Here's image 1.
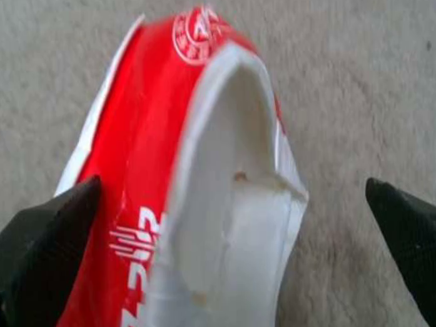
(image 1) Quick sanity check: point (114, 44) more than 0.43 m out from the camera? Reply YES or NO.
NO
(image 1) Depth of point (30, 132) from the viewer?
The depth is 0.163 m.
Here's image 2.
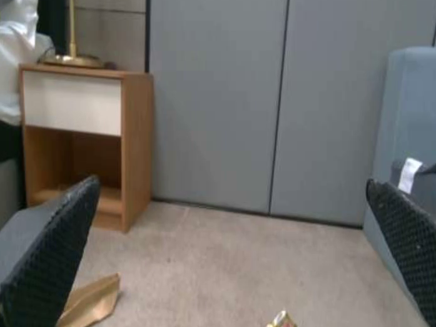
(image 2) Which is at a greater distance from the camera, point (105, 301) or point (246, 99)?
The more distant is point (246, 99).
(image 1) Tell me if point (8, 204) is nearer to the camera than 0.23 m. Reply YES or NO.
YES
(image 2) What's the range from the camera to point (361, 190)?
About 1.323 m.
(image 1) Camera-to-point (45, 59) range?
Depth: 0.183 m.
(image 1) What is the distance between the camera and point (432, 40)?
The depth is 0.259 m.
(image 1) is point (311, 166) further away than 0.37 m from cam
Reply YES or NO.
NO
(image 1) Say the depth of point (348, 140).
0.202 m or so.
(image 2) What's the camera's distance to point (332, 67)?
Depth: 1.239 m.
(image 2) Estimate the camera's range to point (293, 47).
Somewhere near 1.250 m.
